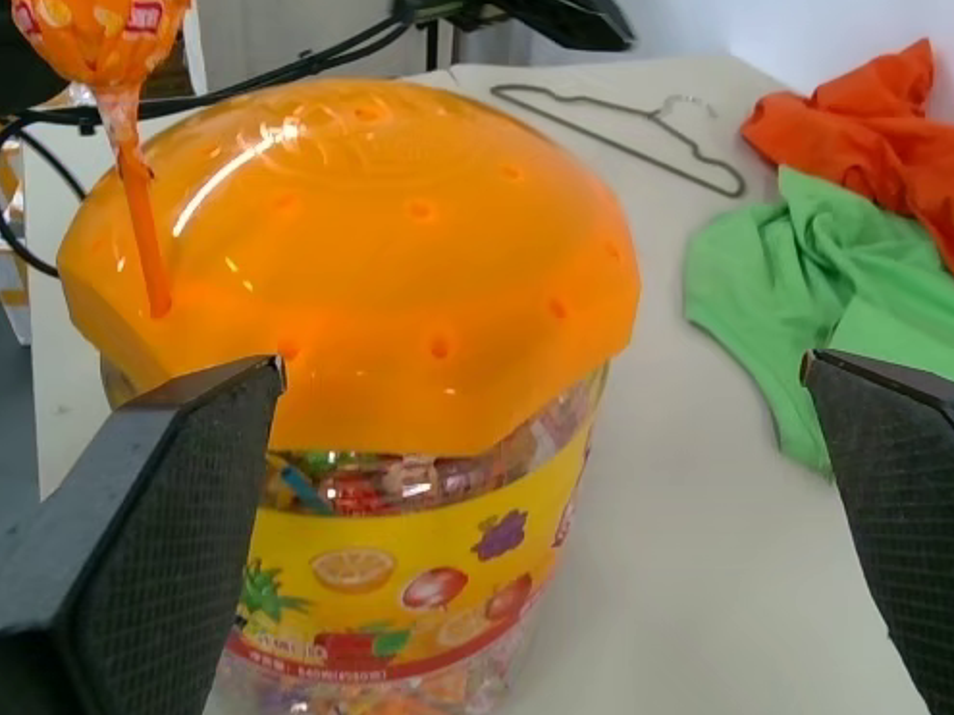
Tapping the green cloth at [800, 274] on its left edge sends it which way, away from the centre or toward the centre of the image?
Answer: away from the centre
Splitting the image down the middle, would the left piece hold less or more of the green cloth at [800, 274] than the right piece?
Answer: less
